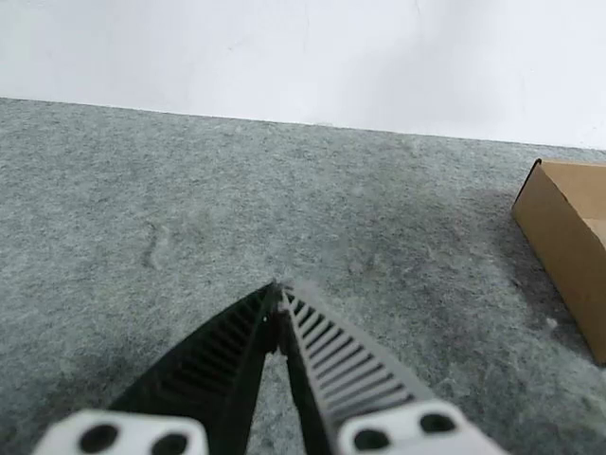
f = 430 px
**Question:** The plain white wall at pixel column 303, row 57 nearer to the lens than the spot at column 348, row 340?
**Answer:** no

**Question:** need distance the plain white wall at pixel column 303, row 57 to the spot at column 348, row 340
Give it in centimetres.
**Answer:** 35.6 cm

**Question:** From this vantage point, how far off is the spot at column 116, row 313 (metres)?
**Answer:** 0.240 m

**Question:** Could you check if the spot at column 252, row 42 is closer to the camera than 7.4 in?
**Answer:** no

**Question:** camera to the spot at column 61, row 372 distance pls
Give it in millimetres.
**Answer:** 210 mm

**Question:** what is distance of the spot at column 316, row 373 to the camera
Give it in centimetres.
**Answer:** 9.3 cm

